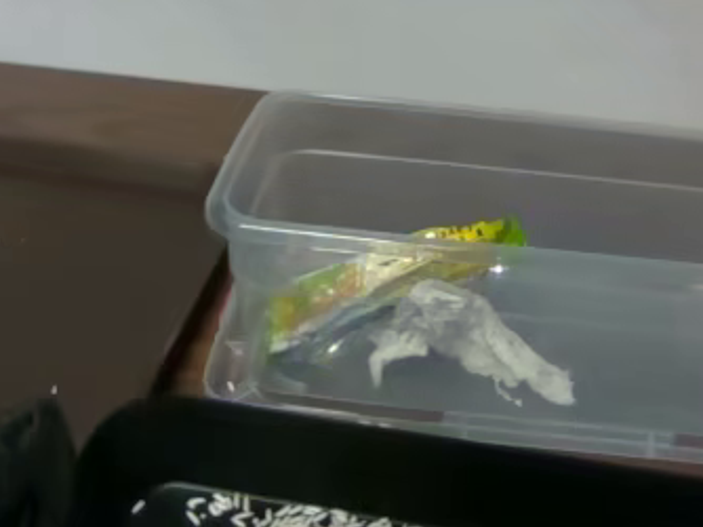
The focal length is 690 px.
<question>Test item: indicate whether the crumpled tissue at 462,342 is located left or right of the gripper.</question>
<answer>Aligning the TCP with the crumpled tissue at 462,342 requires a shift to the right.</answer>
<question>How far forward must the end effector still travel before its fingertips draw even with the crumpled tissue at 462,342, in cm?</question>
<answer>The remaining forward travel before the fingers are even with the crumpled tissue at 462,342 is 17.2 centimetres.</answer>
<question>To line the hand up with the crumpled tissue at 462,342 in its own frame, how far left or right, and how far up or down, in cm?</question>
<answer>The sideways and vertical offset from the gripper's axis to the crumpled tissue at 462,342 is 2.8 centimetres right and 10.7 centimetres down.</answer>
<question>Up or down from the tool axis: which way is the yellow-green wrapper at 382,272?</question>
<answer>For pointing at the yellow-green wrapper at 382,272, the required vertical shift in the end effector's frame is down.</answer>
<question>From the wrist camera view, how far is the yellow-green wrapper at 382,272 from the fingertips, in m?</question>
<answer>The distance from the fingertips to the yellow-green wrapper at 382,272 is 0.186 metres.</answer>
